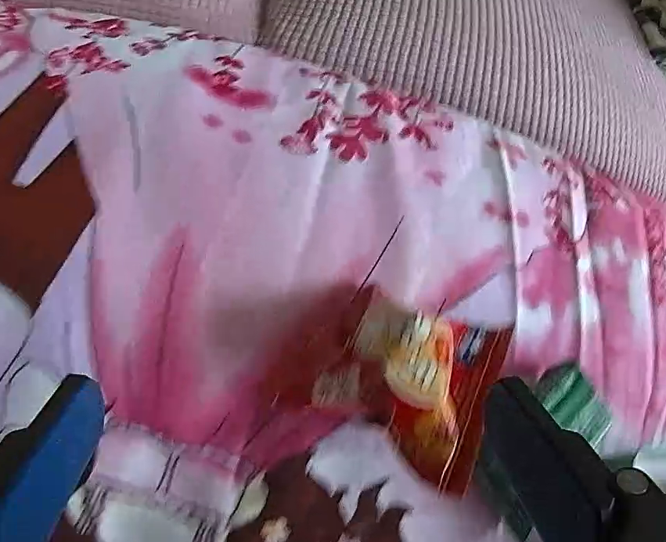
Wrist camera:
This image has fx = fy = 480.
* **the pink flowered cloth at x=231, y=194 camera distance:** 206 mm
* **distance from the pink flowered cloth at x=231, y=194 to the point at x=27, y=198:** 91 mm
* **how much farther the green packet at x=575, y=398 is than the red snack packet at x=419, y=398:** 45 mm
* **distance from camera to the point at x=27, y=198:** 174 mm
* **sensor-to-point at x=266, y=329 distance:** 190 mm
* **nearer the camera, the point at x=444, y=506 or the point at x=41, y=405:** the point at x=41, y=405
* **sensor-to-point at x=134, y=305 distance:** 174 mm
